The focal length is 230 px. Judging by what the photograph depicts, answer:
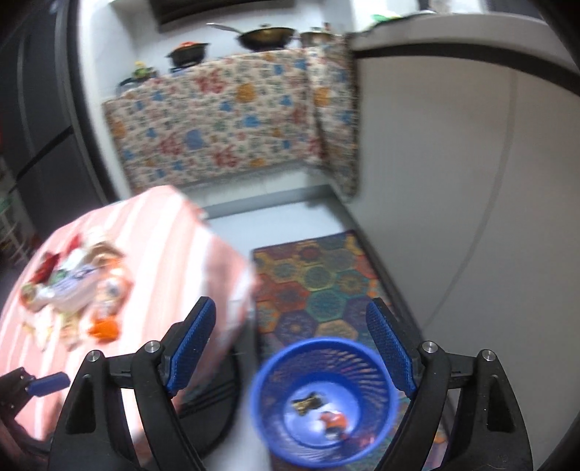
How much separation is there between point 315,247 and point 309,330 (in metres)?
0.397

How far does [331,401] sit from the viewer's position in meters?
0.473

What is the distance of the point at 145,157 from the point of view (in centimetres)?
89.6

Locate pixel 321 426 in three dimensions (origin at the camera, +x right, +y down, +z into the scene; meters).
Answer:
(0.080, 0.478, 0.417)

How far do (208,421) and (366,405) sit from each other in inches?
16.50

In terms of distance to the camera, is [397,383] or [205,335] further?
[205,335]

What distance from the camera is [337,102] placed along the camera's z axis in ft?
2.350

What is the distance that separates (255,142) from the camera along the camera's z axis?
38.47 inches

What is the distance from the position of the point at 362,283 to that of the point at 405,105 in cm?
61.9

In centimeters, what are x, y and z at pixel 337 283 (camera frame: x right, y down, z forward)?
(17.5, 17.9, 81.8)

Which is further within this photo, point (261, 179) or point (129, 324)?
point (261, 179)

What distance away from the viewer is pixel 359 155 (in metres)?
0.754

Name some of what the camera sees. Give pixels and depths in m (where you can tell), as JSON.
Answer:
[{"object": "orange packet", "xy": [333, 421], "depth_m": 0.418}, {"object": "round blue mesh plastic basket", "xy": [324, 401]}, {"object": "gold wrapper", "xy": [305, 402], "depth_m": 0.473}]

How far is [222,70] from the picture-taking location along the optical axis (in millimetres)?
737

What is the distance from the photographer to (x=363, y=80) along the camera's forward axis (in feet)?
1.814

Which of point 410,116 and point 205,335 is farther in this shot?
point 410,116

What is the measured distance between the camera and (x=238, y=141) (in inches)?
37.69

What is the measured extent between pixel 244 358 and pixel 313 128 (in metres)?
0.935
